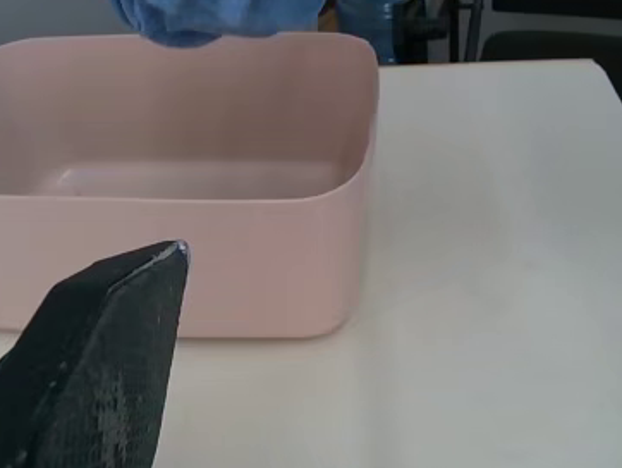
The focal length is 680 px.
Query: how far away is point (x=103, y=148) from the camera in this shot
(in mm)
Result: About 457 mm
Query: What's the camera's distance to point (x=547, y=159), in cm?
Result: About 43.2 cm
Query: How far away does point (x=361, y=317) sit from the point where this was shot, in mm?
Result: About 347 mm
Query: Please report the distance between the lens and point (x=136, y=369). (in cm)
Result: About 8.1 cm
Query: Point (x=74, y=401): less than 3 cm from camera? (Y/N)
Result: N
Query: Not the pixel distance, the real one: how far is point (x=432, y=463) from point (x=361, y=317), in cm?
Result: About 8.7 cm
